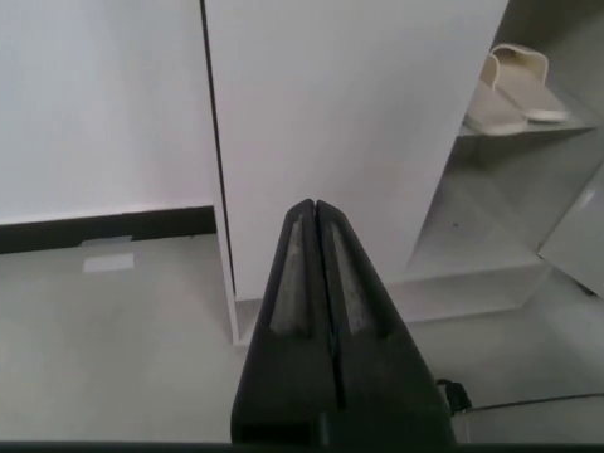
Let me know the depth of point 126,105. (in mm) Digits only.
444
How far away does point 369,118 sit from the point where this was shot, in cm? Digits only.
30
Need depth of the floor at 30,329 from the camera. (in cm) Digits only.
46
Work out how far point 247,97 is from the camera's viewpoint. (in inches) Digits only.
11
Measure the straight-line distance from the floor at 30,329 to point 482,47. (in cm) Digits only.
53
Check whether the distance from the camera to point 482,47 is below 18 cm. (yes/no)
No.
